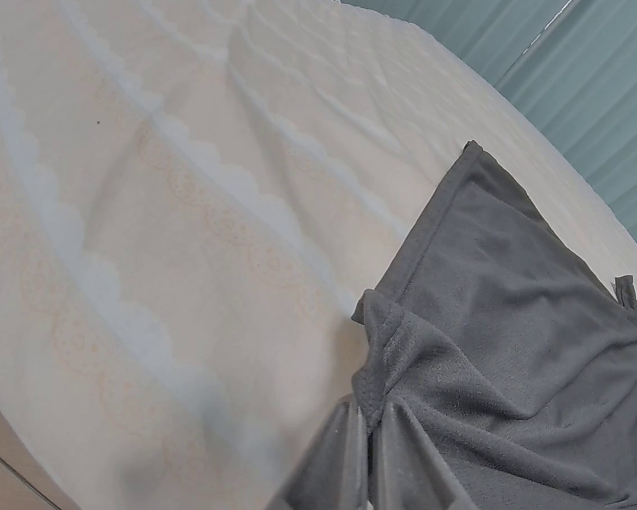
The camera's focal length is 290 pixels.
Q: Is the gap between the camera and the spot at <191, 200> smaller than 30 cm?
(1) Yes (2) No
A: 1
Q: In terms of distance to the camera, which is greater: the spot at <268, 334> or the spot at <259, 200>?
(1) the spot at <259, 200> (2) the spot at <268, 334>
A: 1
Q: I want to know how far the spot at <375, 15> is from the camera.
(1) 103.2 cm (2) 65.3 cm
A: 2
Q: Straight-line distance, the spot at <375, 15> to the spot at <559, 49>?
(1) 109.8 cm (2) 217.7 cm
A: 1
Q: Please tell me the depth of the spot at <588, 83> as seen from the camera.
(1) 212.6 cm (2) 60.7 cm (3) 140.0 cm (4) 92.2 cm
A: 4
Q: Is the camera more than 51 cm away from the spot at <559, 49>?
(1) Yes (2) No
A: 1
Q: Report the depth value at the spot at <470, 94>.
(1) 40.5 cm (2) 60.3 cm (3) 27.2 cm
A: 2
